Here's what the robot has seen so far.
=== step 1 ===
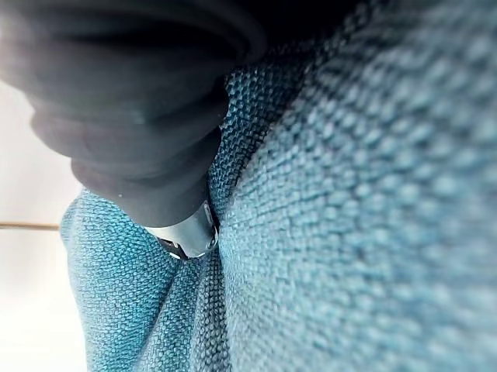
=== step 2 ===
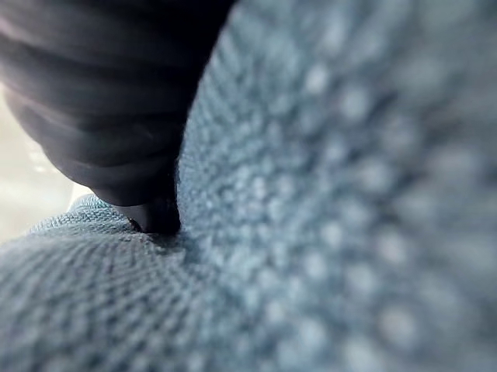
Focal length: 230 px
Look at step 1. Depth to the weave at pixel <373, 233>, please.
4.4 centimeters or so.
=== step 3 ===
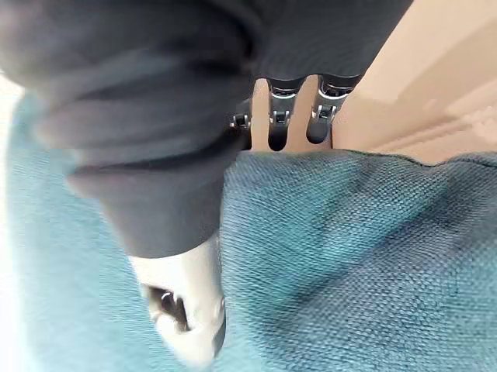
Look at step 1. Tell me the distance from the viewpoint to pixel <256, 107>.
6.9 centimeters or so.
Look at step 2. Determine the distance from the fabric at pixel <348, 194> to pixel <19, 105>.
It comes to 6.9 centimeters.
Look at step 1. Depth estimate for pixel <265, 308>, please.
Roughly 6.4 centimeters.
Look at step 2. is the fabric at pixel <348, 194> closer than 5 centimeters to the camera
Yes.
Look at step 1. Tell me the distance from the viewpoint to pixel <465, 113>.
Somewhere near 3.7 centimeters.
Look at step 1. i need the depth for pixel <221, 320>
Close to 8.0 centimeters.
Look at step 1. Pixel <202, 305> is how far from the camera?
8.4 centimeters from the camera.
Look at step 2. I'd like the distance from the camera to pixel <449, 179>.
2.3 centimeters, roughly.
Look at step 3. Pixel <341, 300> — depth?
Around 7.5 centimeters.
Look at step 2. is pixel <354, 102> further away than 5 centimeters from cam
No.
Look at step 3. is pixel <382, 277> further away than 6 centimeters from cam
Yes.
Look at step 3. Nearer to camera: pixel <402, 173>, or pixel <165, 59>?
Pretty sure it's pixel <165, 59>.
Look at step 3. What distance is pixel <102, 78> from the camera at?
It's about 4.4 centimeters away.
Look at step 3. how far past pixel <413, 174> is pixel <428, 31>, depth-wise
Pixel <428, 31> sits 5.2 centimeters further back.
